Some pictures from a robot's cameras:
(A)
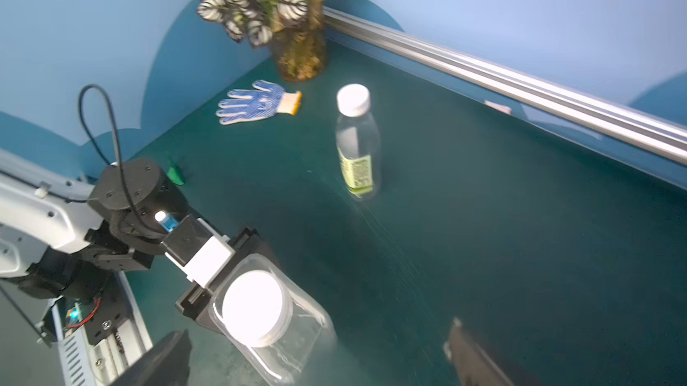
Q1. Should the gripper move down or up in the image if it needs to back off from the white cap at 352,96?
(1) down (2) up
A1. 1

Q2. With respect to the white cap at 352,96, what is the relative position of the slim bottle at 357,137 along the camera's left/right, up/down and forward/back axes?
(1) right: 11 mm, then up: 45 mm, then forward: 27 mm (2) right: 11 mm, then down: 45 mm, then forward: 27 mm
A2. 2

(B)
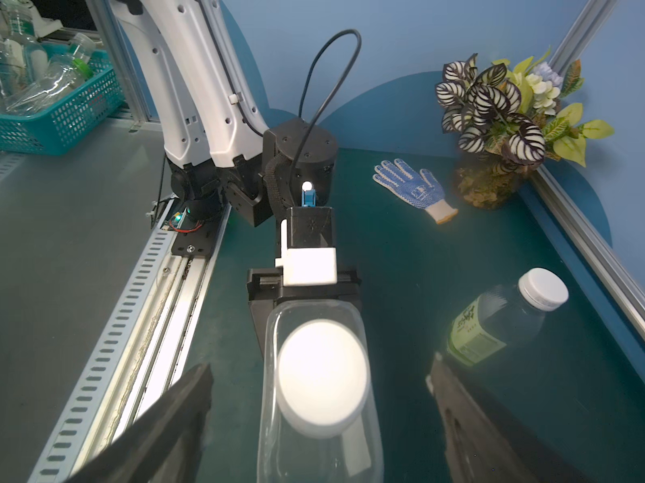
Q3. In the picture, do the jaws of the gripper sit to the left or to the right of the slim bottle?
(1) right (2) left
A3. 2

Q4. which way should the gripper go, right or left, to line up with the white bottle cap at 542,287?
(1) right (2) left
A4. 1

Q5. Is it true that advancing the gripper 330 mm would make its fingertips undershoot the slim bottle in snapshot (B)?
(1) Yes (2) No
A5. 2

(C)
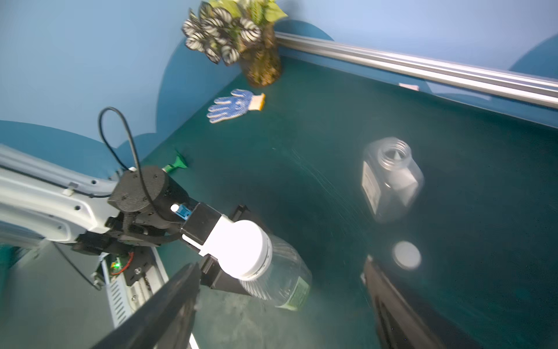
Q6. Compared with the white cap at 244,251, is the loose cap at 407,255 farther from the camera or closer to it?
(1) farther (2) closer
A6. 1

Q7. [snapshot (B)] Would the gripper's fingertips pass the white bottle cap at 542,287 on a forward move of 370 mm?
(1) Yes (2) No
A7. 1

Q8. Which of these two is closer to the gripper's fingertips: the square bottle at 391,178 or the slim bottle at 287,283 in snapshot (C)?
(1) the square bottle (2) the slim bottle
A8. 2

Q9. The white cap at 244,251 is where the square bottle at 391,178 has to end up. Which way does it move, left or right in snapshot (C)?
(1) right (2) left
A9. 2

